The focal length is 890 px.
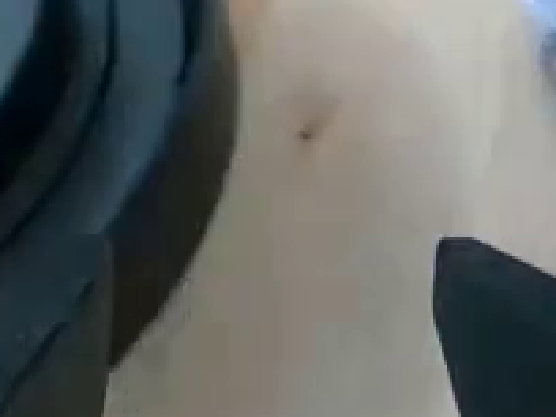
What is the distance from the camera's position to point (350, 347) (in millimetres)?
177

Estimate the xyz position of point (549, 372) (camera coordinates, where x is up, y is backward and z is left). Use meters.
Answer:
(-0.015, -0.086, -0.025)

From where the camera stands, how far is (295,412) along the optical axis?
17.2 centimetres

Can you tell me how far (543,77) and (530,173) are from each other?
0.026m

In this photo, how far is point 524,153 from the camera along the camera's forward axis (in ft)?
0.634

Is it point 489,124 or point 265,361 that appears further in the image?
point 489,124

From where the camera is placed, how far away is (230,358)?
180 mm

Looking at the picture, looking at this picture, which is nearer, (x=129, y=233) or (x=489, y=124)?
(x=129, y=233)

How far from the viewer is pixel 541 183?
0.620 ft

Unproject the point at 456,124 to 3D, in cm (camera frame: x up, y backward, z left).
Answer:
(1.9, -20.0, -3.9)

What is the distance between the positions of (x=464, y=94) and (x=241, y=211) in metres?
0.057

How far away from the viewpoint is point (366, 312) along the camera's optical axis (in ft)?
0.592

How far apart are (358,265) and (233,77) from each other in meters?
0.054

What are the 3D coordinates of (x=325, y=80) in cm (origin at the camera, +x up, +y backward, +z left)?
(3.1, -21.2, -1.1)

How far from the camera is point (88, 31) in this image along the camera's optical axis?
20.0cm

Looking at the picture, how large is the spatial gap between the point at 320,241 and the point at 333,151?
2.3 centimetres

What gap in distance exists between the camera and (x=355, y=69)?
212 millimetres

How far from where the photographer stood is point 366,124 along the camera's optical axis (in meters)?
0.203

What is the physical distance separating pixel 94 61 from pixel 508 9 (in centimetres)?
9.9

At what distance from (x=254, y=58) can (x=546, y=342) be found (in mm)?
146

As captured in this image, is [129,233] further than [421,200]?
No
